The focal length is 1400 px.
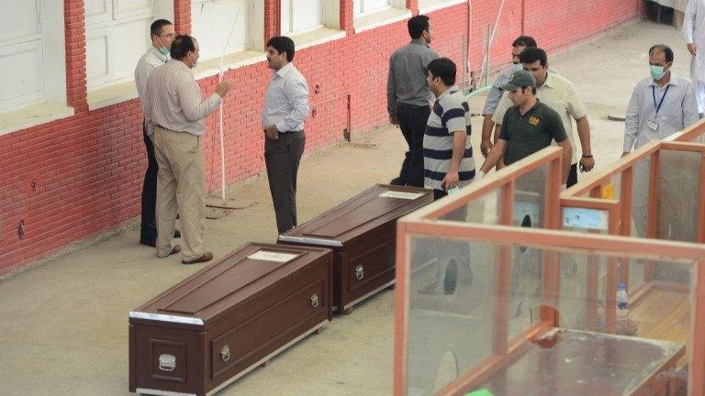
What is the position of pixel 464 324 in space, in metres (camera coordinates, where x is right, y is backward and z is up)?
(0.54, -6.79, -0.62)

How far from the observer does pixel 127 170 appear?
42.9 feet

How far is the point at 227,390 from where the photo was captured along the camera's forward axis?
927cm

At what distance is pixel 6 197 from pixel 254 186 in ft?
13.3

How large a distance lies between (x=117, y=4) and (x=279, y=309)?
477 cm

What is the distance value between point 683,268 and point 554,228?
1822 millimetres

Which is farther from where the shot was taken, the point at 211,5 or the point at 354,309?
the point at 211,5

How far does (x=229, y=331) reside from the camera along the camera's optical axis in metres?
9.00

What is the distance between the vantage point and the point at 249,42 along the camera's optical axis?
1549cm

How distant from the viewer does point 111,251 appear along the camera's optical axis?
12.5 metres

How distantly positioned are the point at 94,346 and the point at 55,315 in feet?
2.63

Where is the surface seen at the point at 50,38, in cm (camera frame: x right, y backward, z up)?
(-264, -1218, 140)

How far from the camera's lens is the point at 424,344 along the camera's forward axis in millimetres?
6531

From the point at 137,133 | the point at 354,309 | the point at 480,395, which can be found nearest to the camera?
the point at 480,395

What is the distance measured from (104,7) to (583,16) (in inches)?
554

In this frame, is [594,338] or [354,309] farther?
[354,309]

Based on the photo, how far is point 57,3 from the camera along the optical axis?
12.0 metres

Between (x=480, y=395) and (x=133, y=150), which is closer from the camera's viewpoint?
(x=480, y=395)

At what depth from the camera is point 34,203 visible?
11.8 meters

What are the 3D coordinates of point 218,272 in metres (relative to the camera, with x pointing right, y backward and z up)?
(-0.94, -9.73, -0.52)

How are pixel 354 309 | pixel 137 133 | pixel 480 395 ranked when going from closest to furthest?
pixel 480 395 < pixel 354 309 < pixel 137 133

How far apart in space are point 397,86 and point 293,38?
267 cm

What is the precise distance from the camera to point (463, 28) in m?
20.5
